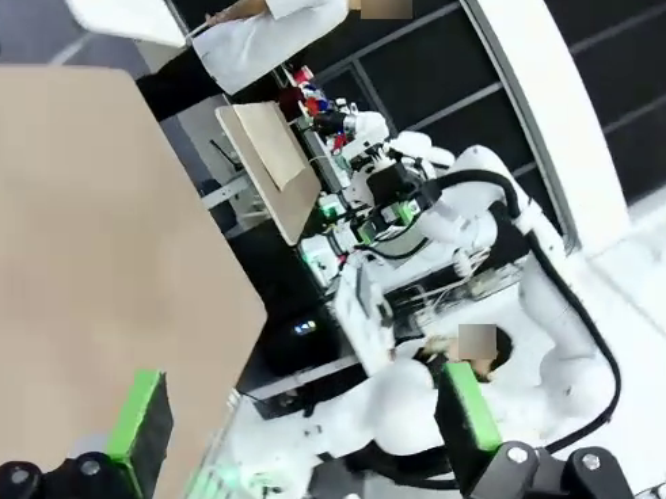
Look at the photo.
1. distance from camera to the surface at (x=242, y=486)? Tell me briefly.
The surface at (x=242, y=486) is at a depth of 837mm.
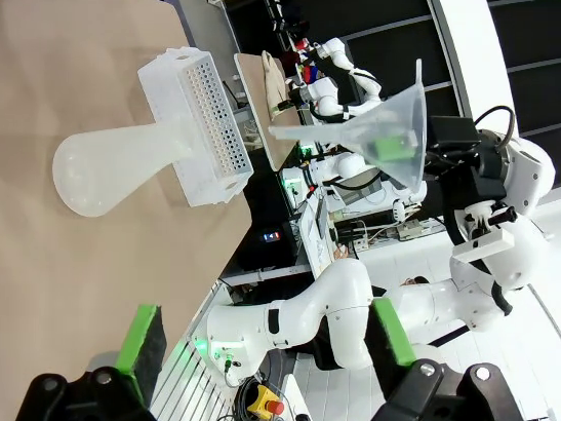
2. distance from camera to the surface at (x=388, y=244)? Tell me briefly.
The surface at (x=388, y=244) is at a depth of 4595mm.
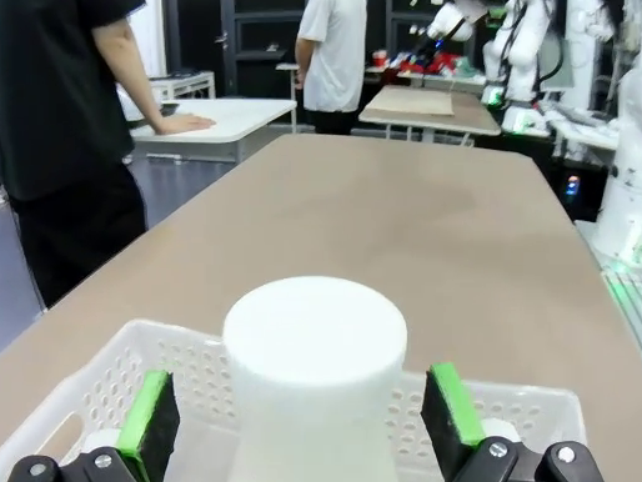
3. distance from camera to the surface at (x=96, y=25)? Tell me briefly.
The surface at (x=96, y=25) is at a depth of 835mm.
